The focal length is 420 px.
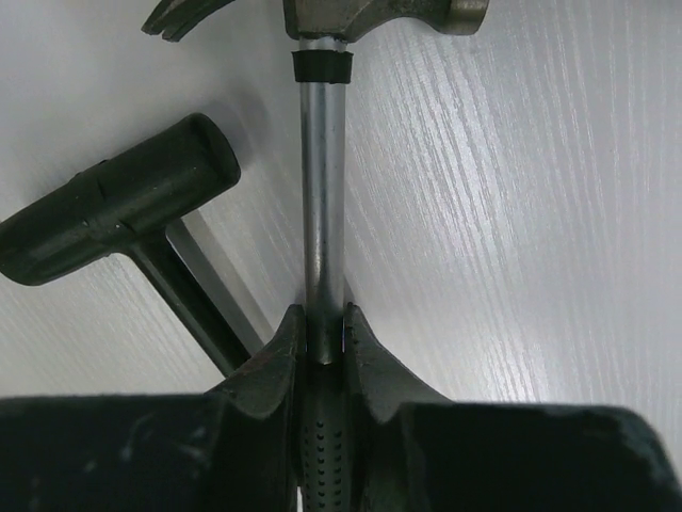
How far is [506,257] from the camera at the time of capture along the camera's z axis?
141 millimetres

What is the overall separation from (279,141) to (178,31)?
38 millimetres

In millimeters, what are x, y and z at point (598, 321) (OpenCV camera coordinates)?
(95, 23, 153)

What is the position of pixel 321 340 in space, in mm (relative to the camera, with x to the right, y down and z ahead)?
(-6, 25, 128)

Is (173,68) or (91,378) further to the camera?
(91,378)

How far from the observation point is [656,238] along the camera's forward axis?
140 mm

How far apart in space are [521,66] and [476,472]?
0.12 m

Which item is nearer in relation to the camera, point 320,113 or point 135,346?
point 320,113

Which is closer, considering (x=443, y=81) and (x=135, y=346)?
(x=443, y=81)

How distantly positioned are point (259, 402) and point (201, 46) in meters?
0.10

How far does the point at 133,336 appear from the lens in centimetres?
15.2

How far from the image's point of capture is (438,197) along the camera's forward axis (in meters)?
0.13

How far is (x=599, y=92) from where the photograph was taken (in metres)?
0.12

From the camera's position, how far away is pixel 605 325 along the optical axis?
0.15 meters

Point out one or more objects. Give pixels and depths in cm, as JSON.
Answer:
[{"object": "black mallet", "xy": [118, 212], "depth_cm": 11.3}]

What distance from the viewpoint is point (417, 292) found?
0.480 feet

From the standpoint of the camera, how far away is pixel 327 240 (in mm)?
118

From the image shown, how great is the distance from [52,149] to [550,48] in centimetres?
14.7
